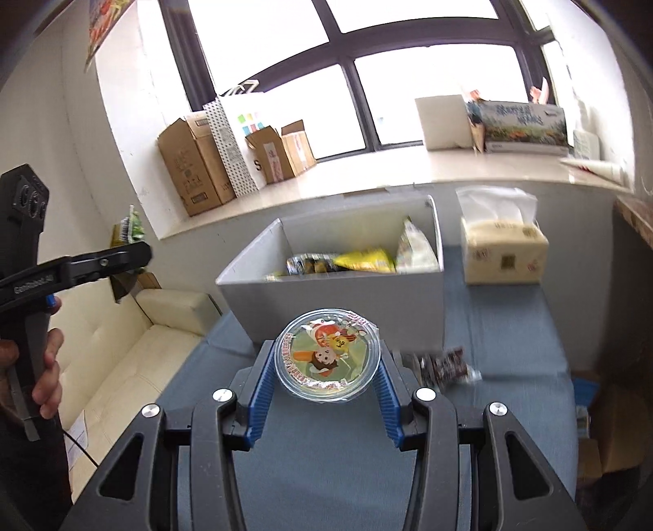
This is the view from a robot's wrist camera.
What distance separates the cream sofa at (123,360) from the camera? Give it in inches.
35.8
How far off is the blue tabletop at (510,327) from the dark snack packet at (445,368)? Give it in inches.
4.5
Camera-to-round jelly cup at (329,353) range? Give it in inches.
4.2
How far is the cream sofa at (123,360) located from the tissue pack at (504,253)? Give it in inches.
57.1
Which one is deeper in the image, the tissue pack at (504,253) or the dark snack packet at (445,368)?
tissue pack
